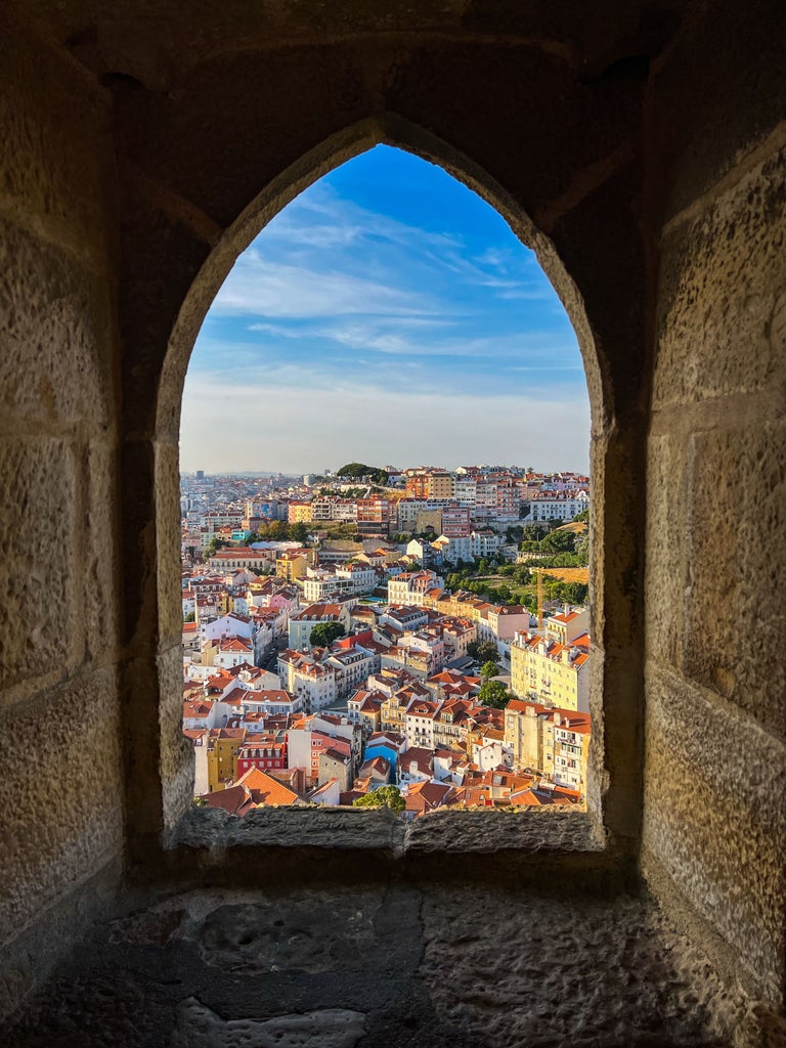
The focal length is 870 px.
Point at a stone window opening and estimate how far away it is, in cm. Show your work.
Location: (557, 273)
Opposite edges: (325, 142), (557, 844)
Span in pixels = sqrt((557 - 325)^2 + (844 - 142)^2) = 739 px
Physical span ≈ 137.9 cm
Distance = focal length * physical span / span in pixels = 870 * 137.9 / 739 = 162.3 cm
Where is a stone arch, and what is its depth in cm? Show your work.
Location: (168, 443)
Opposite edges: (346, 129), (598, 836)
Span in pixels = sqrt((598 - 346)^2 + (836 - 129)^2) = 751 px
Physical span ≈ 139.5 cm
Distance = focal length * physical span / span in pixels = 870 * 139.5 / 751 = 161.6 cm
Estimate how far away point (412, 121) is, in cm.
155.7
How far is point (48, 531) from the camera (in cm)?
139.1
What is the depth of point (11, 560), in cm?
130.9
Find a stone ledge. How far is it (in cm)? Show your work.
Location: (390, 833)
Opposite edges: (173, 833), (601, 833)
Span in pixels = 601 - 173 = 428 px
Physical span ≈ 81.5 cm
Distance = focal length * physical span / span in pixels = 870 * 81.5 / 428 = 165.7 cm
